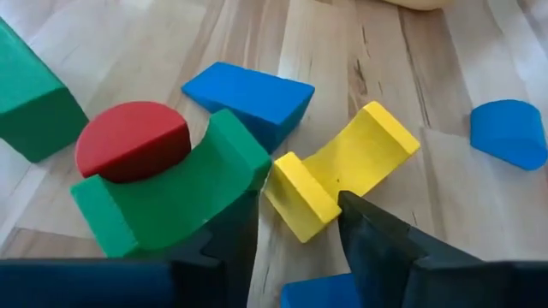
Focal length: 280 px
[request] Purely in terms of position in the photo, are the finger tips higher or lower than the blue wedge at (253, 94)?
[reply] lower
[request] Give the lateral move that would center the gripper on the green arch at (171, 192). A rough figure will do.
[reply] 0.05 metres left
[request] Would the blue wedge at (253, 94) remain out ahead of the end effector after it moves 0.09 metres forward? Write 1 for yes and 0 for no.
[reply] 0
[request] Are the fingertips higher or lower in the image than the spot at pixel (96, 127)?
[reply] lower
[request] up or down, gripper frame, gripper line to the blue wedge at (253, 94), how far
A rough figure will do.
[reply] 0.04 metres up
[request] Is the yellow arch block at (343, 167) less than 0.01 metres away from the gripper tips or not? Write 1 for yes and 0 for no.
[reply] 0
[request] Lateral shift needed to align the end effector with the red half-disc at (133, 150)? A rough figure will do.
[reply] 0.06 metres left
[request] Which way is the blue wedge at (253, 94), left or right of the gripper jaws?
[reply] left
